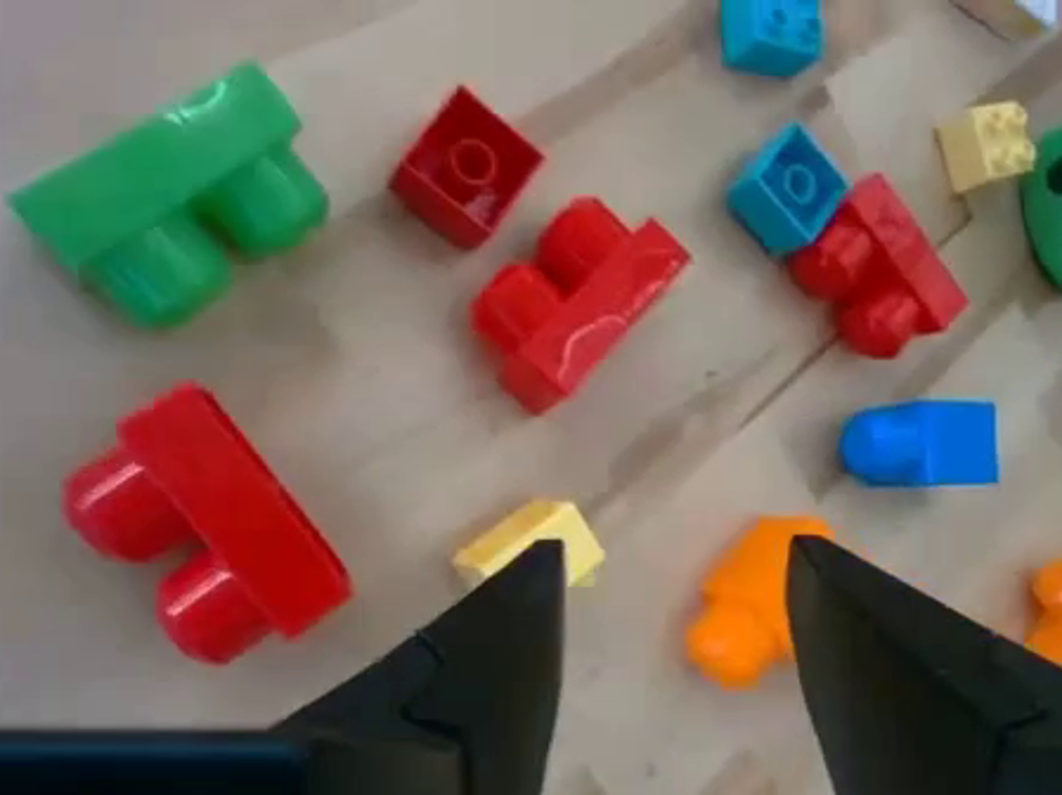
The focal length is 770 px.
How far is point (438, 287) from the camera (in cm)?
23.4
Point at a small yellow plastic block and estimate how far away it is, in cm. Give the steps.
Pixel: (982, 140)
Opposite edges: (945, 157), (1026, 132)
Size in the image = √((1026 - 945)² + (157 - 132)²) = 85 px
Actual size ≈ 3.7 cm
Distance = focal length · actual size / size in the image = 770 · 3.7 / 85 = 33.5 cm
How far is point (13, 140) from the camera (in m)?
0.189
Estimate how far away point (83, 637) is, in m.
0.188
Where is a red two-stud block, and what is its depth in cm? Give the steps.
Pixel: (178, 488)
Opposite edges: (118, 430), (274, 629)
Size in the image = √((274 - 118)² + (629 - 430)²) = 253 px
Actual size ≈ 5.6 cm
Distance = focal length · actual size / size in the image = 770 · 5.6 / 253 = 17.0 cm
